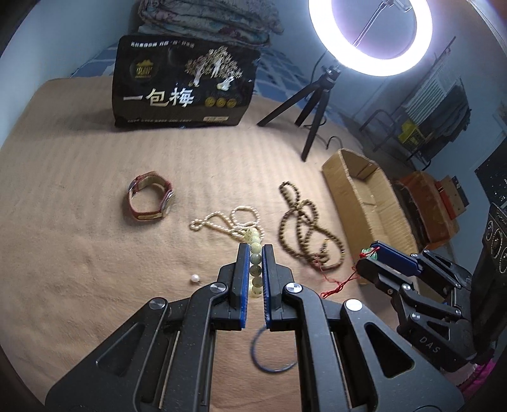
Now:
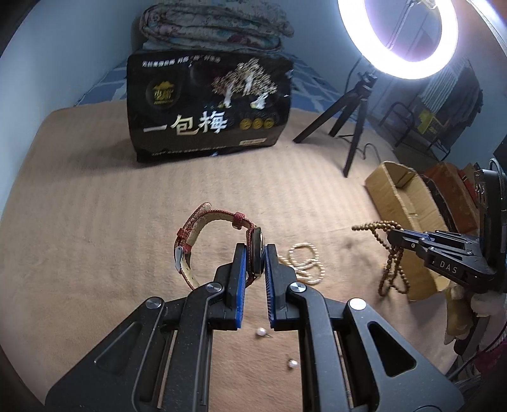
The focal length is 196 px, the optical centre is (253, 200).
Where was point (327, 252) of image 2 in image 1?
[270, 219]
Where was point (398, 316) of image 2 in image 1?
[346, 296]
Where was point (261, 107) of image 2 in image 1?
[226, 88]
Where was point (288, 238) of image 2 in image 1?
[232, 201]
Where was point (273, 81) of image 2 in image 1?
[240, 67]
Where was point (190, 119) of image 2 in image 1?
[162, 93]
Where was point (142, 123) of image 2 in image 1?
[123, 92]
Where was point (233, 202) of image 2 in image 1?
[188, 165]
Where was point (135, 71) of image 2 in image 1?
[124, 49]
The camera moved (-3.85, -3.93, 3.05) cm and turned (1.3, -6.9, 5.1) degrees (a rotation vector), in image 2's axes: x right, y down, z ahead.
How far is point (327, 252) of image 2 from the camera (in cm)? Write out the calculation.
In image 1: (270, 219)
Lens distortion: too large to triangulate
Estimated depth ~ 23.8 cm
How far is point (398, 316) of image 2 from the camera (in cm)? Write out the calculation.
In image 1: (346, 296)
Lens distortion: too large to triangulate
Estimated depth ~ 19.8 cm
